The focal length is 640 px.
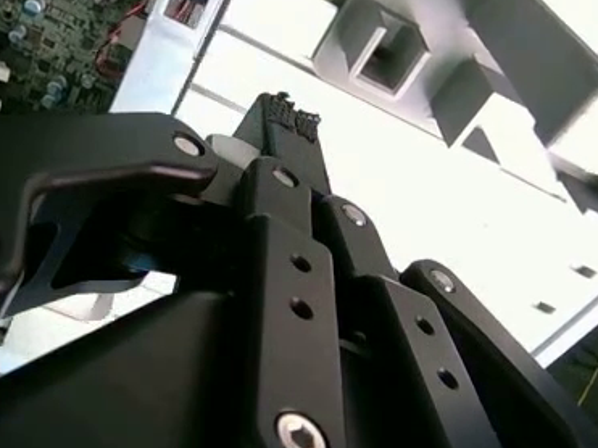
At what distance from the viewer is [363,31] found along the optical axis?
333 millimetres

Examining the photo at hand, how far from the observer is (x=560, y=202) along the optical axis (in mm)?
432

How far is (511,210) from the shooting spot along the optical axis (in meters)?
0.43

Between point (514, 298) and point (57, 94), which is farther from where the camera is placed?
point (514, 298)

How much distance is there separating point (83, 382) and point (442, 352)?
2.21 inches

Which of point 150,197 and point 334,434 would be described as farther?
point 150,197

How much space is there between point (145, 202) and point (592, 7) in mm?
317

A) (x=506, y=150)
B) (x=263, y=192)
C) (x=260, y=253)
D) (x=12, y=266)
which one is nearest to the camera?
(x=12, y=266)

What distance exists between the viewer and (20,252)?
74 mm

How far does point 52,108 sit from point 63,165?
0.28 m

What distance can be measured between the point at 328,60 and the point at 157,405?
31.4 cm

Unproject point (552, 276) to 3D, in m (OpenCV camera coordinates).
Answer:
(0.177, 0.038, 0.471)

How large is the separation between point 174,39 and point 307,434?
140 mm

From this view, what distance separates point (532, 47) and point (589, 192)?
15.4cm

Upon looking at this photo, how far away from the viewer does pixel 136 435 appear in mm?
66

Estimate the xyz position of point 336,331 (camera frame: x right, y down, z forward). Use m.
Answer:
(0.005, 0.015, 0.090)

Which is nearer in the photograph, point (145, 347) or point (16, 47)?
point (145, 347)

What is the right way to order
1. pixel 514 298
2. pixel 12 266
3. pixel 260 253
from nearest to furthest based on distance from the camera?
pixel 12 266
pixel 260 253
pixel 514 298

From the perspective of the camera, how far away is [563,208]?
435mm

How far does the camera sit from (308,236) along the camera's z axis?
0.12 meters

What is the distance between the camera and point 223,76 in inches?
14.51

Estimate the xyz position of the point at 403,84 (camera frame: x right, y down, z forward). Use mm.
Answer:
(51, -69, 330)

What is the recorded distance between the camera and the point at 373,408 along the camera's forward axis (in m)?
0.09
